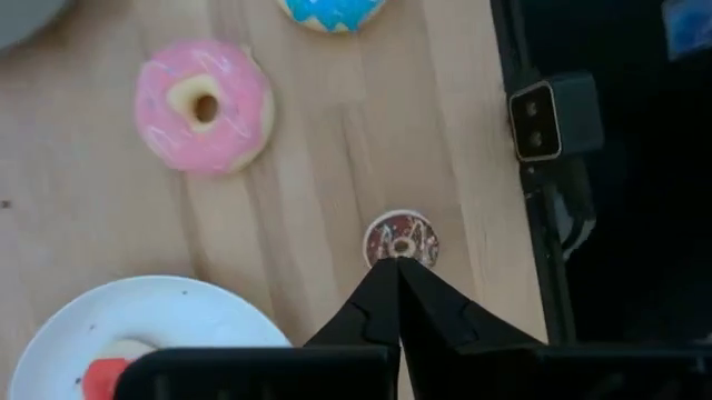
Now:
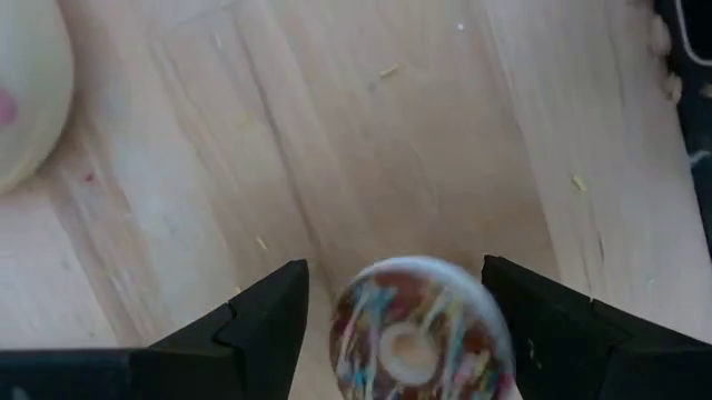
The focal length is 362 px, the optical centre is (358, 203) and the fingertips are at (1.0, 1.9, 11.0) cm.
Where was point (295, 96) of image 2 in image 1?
[362, 151]
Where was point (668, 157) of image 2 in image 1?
[516, 194]
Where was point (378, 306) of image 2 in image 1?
[390, 231]
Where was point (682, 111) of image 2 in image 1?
[521, 174]
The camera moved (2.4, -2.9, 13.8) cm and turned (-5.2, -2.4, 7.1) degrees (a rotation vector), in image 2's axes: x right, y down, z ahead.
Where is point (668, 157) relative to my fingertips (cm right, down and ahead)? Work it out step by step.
Match in image 1: (516, 194)
Lens distortion: small
Corrected for the turn = (516, 194) rotated by (5.2, 2.4, -7.1) degrees = (531, 139)
Shift in x = 531 - 668 = -137 px
Pixels from centre = 531 - 358 = 173 px
Depth = (focal length * move right - pixels from centre * move ahead) / shift = (362 * 2.4 - 173 * 13.8) / (-137) = (868.8 - 2387.4) / (-137) = -1518.6 / (-137) = 11.1 cm
Right of the camera = (x - centre x) * depth / focal length = (668 - 358) * 11.1 / 362 = 9.5 cm
Down from the camera = (y - centre y) * depth / focal length = (157 - 203) * 11.1 / 362 = -1.4 cm
Offset = (right, down, depth) - fingertips = (9.5, -1.4, 11.1) - (1.0, 1.9, 11.0) = (8.5, -3.3, 0.1) cm
Between the fingers? no
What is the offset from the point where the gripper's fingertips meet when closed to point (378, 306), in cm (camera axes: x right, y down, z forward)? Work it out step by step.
Match in image 1: (390, 231)
Lens distortion: small
Corrected for the turn = (390, 231) rotated by (5.2, 2.4, -7.1) degrees = (406, 193)
Shift in y = 193 - 306 = -113 px
Pixels from centre = 193 - 203 = -10 px
Depth = (focal length * move down - pixels from centre * move ahead) / shift = (362 * (-2.9) - (-10) * 13.8) / (-113) = (-1049.8 - (-138)) / (-113) = -911.8 / (-113) = 8.1 cm
Right of the camera = (x - centre x) * depth / focal length = (378 - 358) * 8.1 / 362 = 0.4 cm
Down from the camera = (y - centre y) * depth / focal length = (306 - 203) * 8.1 / 362 = 2.3 cm
Offset = (right, down, depth) - fingertips = (0.4, 2.3, 8.1) - (1.0, 1.9, 11.0) = (-0.6, 0.4, -2.9) cm
Between the fingers? maybe
